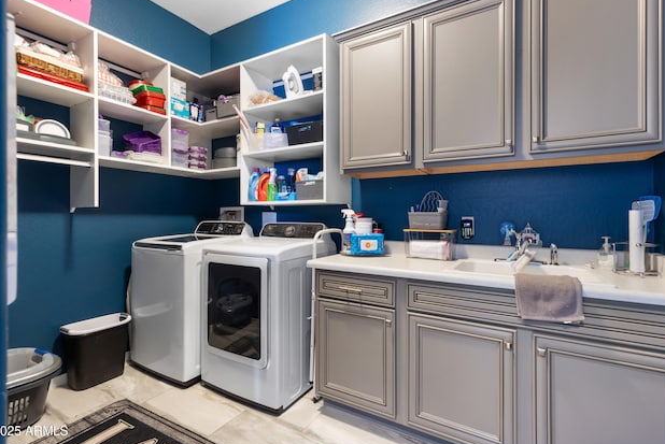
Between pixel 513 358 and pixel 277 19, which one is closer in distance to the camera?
pixel 513 358

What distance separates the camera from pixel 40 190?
2150mm

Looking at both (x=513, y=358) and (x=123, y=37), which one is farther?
(x=123, y=37)

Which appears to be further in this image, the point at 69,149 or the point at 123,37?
the point at 123,37

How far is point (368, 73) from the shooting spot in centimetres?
204

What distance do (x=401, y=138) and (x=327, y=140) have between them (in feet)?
1.76

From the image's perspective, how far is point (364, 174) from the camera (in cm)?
225

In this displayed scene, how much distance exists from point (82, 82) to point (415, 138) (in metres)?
2.22

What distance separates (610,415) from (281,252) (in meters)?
1.62

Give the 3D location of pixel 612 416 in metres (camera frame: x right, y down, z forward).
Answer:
(1.07, 0.74, 1.20)

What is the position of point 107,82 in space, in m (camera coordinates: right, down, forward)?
(-1.57, -0.97, 2.24)

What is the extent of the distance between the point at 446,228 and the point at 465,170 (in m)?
0.38

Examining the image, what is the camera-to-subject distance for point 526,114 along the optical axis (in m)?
1.60

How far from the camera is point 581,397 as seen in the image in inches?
49.3

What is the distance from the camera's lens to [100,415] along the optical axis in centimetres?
187

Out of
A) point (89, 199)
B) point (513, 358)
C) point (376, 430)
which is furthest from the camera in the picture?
point (89, 199)

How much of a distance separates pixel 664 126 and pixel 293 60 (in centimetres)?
225

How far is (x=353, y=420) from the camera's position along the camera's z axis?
1.85 metres

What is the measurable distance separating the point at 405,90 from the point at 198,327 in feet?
6.80

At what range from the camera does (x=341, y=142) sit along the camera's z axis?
2.14 meters

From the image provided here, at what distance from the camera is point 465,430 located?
1.48 metres

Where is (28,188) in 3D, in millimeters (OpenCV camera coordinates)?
(-1974, -217, 2094)

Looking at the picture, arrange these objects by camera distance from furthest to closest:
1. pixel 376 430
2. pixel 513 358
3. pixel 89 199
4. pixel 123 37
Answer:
1. pixel 123 37
2. pixel 89 199
3. pixel 376 430
4. pixel 513 358
